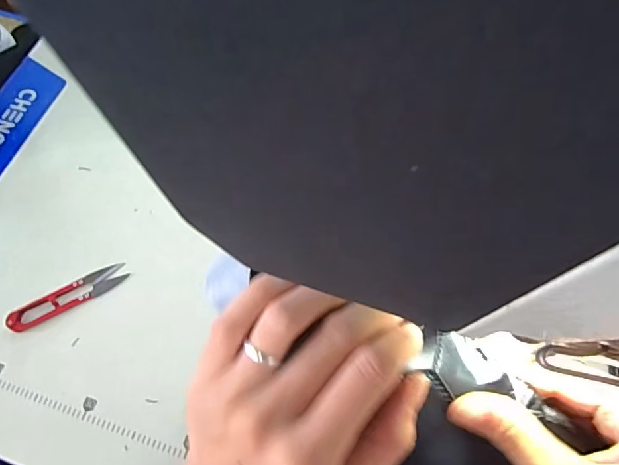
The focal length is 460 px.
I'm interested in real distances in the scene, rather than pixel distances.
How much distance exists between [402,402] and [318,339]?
0.160 feet

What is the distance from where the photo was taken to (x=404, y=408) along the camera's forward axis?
20.5 cm

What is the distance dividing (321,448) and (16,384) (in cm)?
36.9

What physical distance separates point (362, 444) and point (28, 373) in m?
0.361

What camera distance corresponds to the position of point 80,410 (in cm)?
39.9

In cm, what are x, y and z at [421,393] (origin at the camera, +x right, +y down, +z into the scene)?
(4.9, 7.1, 20.6)

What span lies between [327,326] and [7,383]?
0.371 meters

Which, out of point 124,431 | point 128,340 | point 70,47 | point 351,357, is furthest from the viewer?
point 128,340

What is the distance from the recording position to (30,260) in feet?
1.574

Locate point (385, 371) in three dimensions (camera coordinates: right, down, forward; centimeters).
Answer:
(3.0, 5.5, 18.4)

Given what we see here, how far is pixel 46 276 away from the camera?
1.562 feet

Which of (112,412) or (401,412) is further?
(112,412)

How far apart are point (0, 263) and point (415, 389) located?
461 mm

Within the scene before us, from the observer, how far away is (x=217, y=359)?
0.642 feet

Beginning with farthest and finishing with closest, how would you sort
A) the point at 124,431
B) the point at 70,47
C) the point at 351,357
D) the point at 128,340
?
the point at 128,340, the point at 124,431, the point at 351,357, the point at 70,47

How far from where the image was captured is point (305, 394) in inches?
7.29

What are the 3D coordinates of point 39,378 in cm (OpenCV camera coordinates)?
(-25.1, 13.6, 41.2)

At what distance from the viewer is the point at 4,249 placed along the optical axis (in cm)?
48.1

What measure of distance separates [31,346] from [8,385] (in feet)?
0.126

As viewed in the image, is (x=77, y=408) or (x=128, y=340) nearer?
(x=77, y=408)

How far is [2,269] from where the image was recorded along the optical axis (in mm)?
470

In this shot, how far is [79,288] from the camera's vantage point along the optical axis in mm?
452
